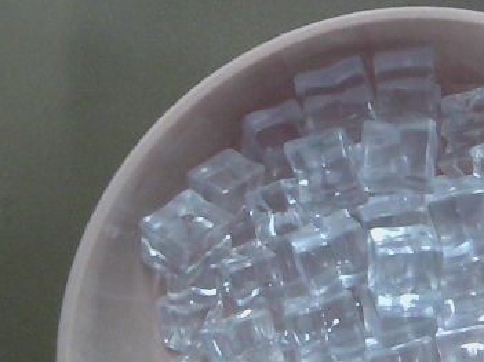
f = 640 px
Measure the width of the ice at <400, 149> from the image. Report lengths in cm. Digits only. 2.5
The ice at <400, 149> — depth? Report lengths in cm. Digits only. 21.5
